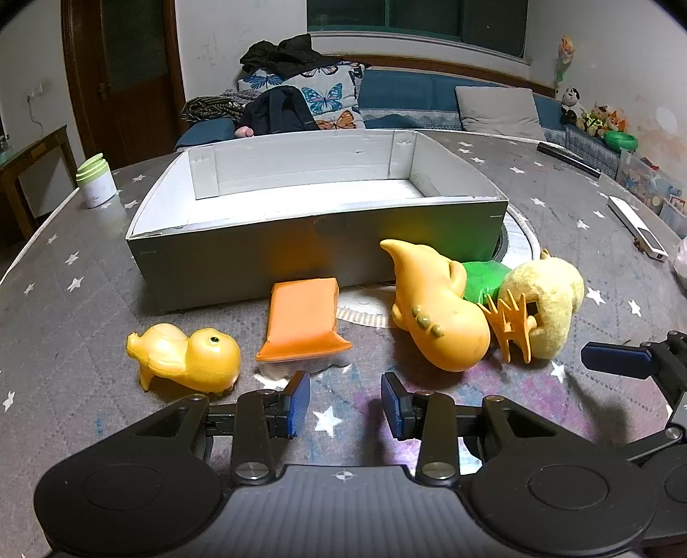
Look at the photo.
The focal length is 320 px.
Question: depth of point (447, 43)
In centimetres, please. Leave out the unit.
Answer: 177.7

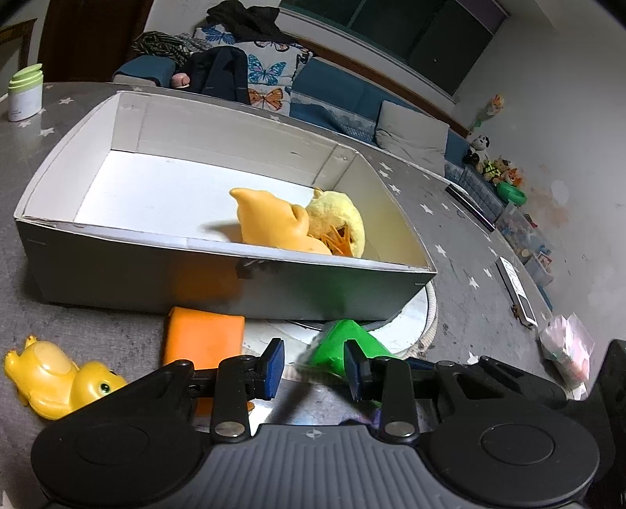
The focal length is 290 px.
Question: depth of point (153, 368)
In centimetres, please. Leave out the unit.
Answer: 14.2

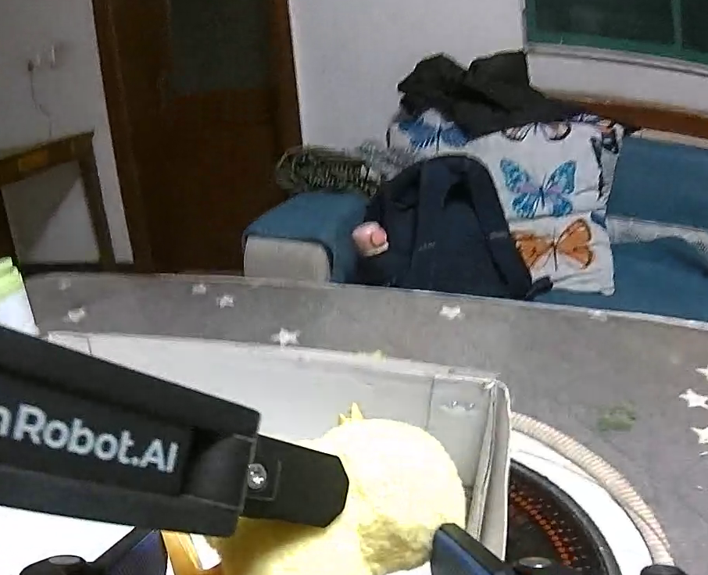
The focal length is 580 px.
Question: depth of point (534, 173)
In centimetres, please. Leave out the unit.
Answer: 144.5

